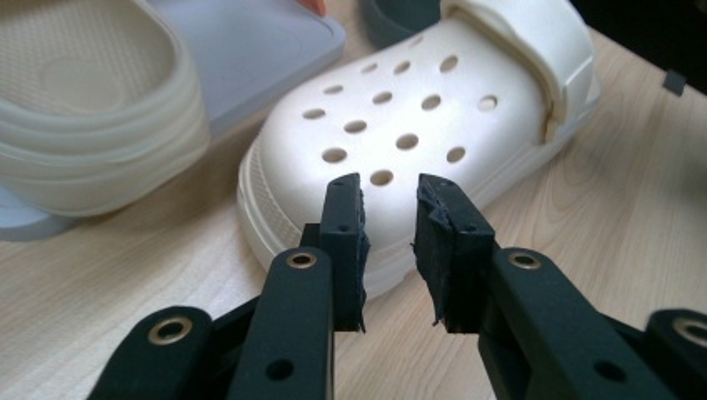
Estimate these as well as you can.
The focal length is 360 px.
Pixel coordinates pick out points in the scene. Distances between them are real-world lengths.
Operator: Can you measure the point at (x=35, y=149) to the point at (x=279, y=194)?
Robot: approx. 8.1 centimetres
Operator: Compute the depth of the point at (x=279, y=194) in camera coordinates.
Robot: approx. 11.8 centimetres
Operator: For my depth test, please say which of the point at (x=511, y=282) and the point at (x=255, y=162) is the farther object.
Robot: the point at (x=255, y=162)
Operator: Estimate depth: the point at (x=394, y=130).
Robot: approx. 13.6 centimetres
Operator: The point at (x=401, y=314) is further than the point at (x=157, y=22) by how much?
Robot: approx. 2.7 centimetres
